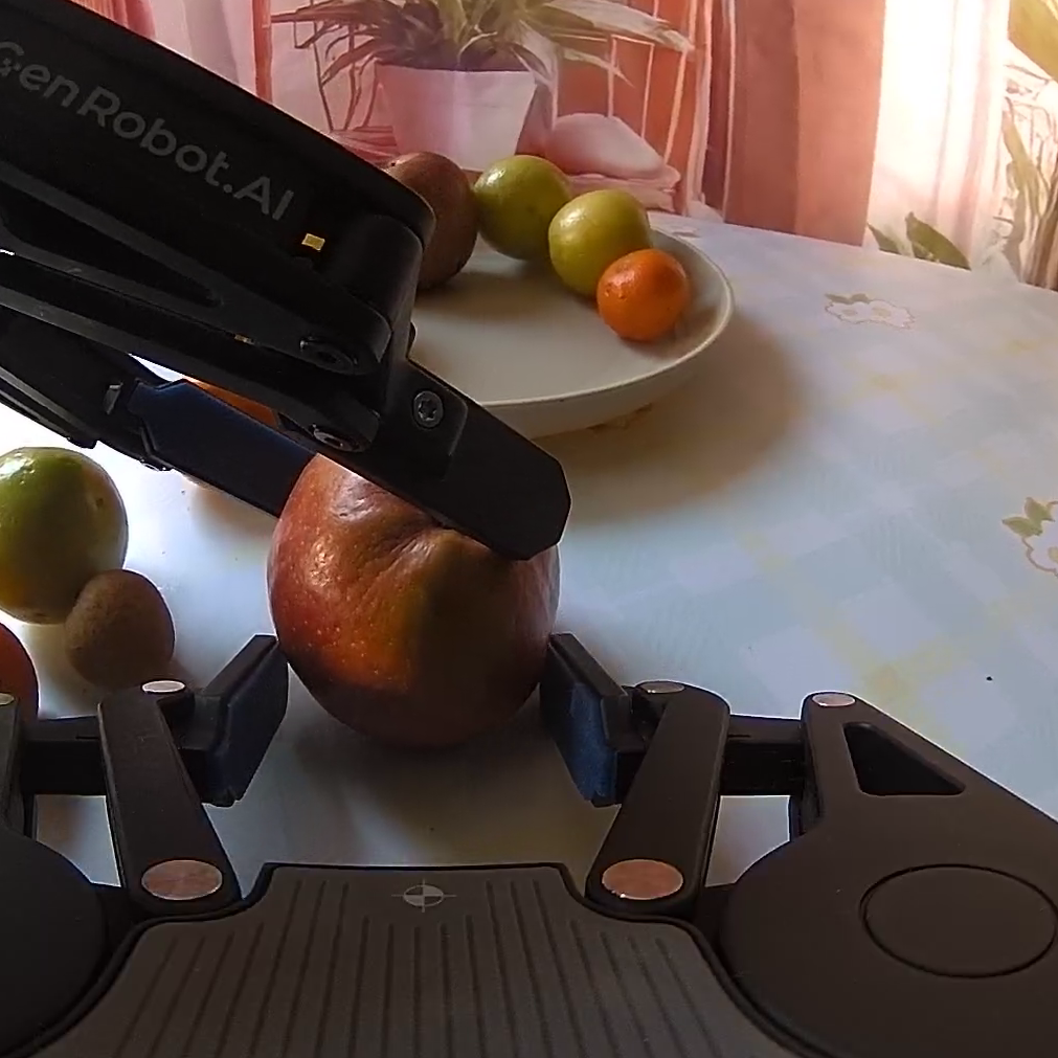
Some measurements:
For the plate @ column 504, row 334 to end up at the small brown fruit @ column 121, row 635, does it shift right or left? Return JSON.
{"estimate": "left"}

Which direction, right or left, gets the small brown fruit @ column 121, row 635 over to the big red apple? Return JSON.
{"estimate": "right"}

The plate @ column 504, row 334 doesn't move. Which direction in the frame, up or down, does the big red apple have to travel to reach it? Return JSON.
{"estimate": "up"}

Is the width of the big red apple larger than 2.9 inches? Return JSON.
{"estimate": false}

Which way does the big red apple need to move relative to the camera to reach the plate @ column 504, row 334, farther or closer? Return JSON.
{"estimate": "farther"}

